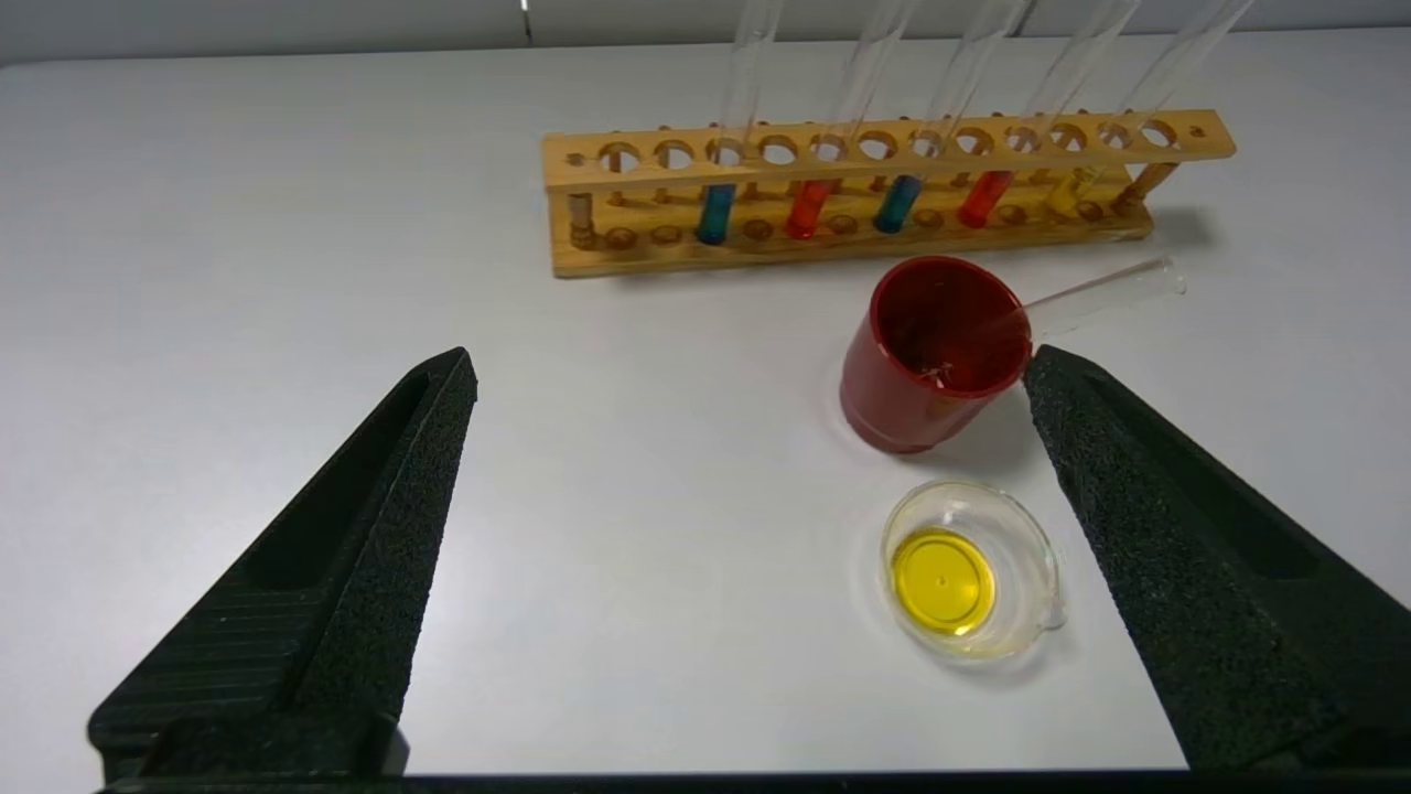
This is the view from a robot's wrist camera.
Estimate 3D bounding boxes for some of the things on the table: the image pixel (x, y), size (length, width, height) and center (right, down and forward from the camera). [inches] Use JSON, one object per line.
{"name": "red cup", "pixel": [939, 339], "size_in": [3.3, 3.2, 3.7], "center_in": [4.7, -0.6, 15.4]}

